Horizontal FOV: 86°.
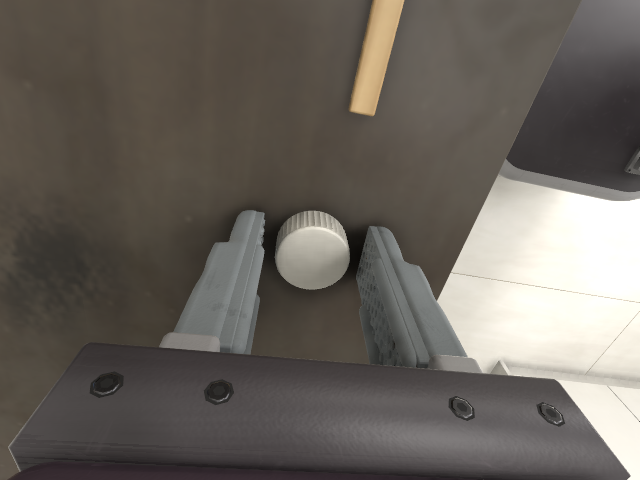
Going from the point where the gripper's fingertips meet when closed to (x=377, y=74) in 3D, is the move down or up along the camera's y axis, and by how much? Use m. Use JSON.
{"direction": "up", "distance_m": 0.061}

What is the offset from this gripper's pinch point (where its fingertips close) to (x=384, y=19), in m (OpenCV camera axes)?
(0.024, -0.075, -0.041)

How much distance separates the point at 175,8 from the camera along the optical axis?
110mm

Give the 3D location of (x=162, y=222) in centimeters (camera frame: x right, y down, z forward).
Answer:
(-6.8, -0.8, 14.7)

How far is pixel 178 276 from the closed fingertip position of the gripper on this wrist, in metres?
0.066

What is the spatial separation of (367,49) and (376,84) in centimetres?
1.2

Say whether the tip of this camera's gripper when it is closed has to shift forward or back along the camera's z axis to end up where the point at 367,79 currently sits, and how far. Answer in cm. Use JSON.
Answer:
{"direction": "back", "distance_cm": 3.3}

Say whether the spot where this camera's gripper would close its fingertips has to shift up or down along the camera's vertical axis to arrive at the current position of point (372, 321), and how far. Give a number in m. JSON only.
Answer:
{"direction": "down", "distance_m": 0.027}

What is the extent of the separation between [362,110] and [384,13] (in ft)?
0.100

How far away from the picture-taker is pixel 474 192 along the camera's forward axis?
0.147 metres

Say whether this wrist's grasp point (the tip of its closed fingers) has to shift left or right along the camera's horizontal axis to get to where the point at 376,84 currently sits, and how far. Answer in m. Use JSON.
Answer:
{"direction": "right", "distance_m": 0.023}

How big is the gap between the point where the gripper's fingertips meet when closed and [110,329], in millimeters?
115

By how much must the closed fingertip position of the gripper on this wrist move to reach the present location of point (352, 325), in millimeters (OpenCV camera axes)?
(21, 43, 28)

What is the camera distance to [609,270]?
1126mm

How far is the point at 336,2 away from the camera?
0.366 ft

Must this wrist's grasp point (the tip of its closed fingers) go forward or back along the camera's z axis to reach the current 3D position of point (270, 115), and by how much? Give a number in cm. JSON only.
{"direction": "back", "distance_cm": 2.6}

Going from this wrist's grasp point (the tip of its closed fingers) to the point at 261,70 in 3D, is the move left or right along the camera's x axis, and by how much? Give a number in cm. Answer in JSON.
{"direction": "left", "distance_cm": 1.7}

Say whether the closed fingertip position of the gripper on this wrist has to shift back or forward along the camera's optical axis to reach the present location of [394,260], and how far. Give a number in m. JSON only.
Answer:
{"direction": "back", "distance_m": 0.029}

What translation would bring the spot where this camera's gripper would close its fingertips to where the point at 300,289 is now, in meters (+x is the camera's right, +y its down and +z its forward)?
(-0.006, 0.022, 0.015)
